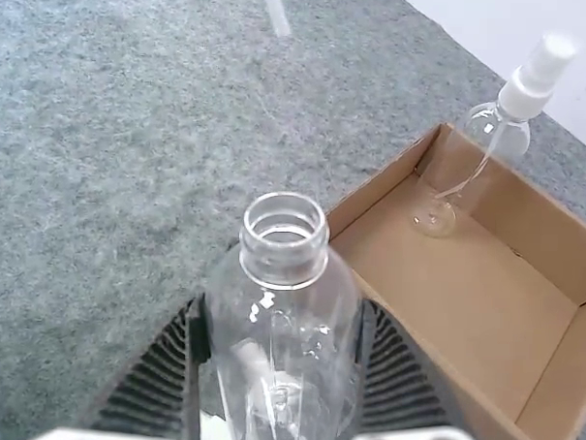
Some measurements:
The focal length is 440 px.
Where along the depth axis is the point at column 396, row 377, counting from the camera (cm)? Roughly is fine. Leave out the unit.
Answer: 10
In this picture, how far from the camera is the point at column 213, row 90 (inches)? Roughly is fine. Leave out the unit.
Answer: 17
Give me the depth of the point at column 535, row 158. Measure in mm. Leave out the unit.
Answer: 483
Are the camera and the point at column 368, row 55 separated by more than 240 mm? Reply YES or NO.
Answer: YES
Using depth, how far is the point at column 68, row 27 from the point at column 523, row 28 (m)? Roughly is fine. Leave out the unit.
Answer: 0.49
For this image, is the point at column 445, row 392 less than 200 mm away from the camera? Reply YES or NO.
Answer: YES
